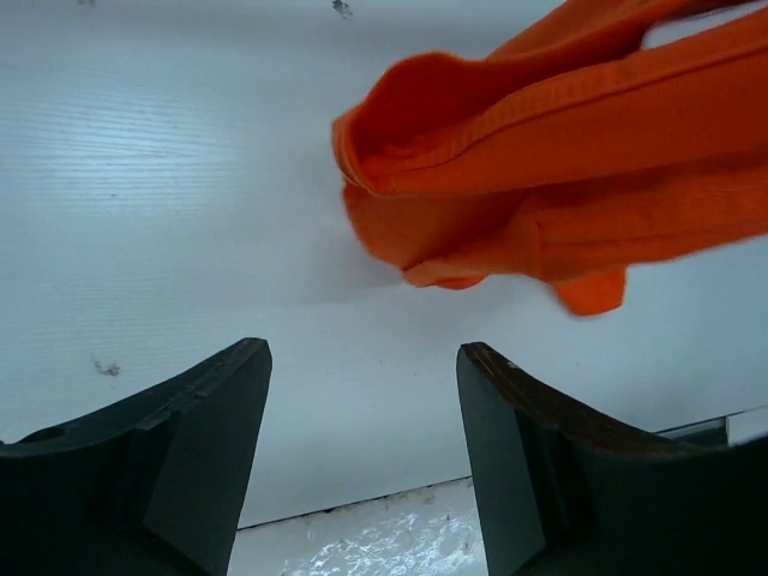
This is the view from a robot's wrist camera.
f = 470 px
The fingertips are 25 centimetres off the table.
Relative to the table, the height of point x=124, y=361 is 0 centimetres.
